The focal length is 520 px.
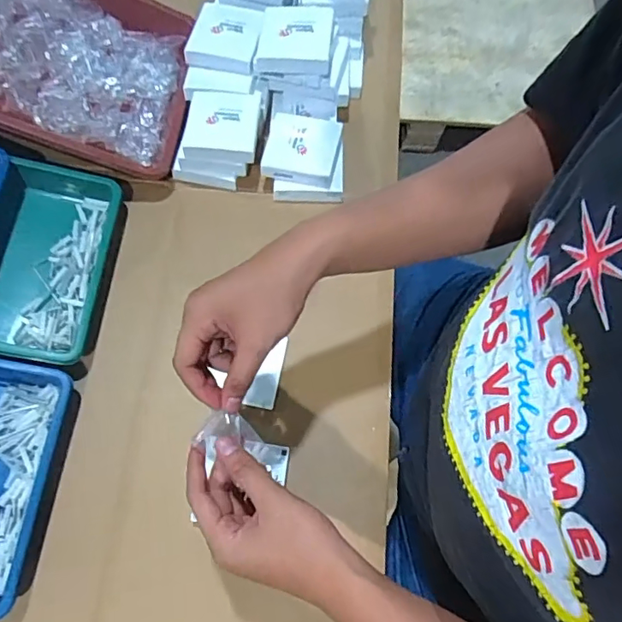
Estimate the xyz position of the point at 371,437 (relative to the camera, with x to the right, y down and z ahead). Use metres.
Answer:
(0.061, 0.135, 0.544)

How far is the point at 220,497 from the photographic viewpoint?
1.321 ft

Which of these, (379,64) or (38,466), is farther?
(379,64)

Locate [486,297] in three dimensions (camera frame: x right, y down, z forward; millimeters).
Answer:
(116, -7, 365)

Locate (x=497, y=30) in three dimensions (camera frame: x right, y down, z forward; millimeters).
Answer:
(590, -899, 1826)

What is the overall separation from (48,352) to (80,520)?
0.183 meters

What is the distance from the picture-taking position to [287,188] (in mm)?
654

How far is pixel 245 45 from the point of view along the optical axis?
2.153ft

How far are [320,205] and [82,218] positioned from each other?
0.298 metres

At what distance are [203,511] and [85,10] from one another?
0.653 metres

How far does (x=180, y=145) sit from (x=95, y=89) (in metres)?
0.140

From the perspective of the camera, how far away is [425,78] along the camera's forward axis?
5.489 feet

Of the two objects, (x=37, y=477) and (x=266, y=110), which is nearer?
(x=37, y=477)

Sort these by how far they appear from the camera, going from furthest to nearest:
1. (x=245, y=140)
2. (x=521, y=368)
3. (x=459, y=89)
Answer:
(x=459, y=89)
(x=245, y=140)
(x=521, y=368)

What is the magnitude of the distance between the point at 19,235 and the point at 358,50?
508 millimetres

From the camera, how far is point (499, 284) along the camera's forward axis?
0.361 meters

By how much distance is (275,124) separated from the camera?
0.662 meters

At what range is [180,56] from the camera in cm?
72.2

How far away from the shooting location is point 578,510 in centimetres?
23.3

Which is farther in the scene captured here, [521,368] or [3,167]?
[3,167]

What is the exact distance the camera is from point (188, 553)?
0.491 meters

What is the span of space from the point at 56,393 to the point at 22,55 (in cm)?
41.7

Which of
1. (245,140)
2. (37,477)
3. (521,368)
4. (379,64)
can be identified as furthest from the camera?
(379,64)
